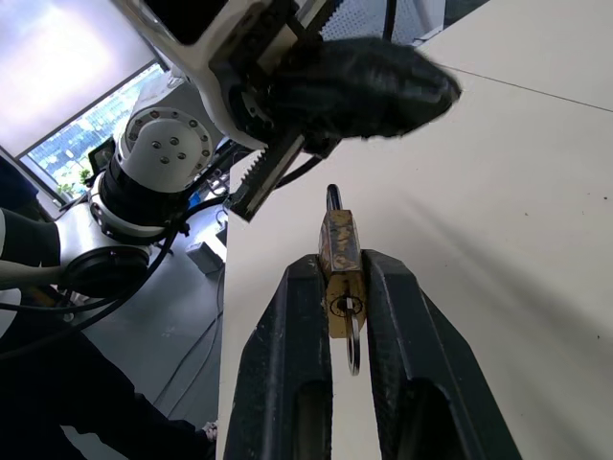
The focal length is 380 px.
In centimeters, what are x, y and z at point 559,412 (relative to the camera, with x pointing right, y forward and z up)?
(12.4, 18.0, -8.7)

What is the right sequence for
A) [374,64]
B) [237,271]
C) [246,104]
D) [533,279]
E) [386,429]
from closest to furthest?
[386,429]
[374,64]
[246,104]
[533,279]
[237,271]

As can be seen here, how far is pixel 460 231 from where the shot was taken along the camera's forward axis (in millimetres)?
304

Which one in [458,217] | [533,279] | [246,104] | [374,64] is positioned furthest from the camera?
[458,217]

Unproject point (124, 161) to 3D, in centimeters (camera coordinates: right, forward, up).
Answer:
(-11.3, 23.8, 4.4)

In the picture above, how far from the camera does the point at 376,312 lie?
79 millimetres

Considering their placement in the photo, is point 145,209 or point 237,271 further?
point 237,271

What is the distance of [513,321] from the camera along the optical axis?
22.6 centimetres

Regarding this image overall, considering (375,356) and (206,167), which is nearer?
(375,356)

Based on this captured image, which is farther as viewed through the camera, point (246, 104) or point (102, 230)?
point (102, 230)

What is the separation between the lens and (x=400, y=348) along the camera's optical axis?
0.06m

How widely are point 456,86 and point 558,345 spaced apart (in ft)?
0.59

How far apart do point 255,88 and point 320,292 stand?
0.09m

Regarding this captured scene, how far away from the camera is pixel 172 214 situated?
282mm

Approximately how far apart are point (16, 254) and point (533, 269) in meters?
0.35

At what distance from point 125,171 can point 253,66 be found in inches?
5.67

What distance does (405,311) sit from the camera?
6.9cm

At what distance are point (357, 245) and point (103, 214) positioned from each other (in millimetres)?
234

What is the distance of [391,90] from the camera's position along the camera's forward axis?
0.316ft

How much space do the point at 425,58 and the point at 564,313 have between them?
0.19m

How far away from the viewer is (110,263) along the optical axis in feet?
0.91

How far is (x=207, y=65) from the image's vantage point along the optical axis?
139mm

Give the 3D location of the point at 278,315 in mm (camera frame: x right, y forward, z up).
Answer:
(-5, 72, -16)
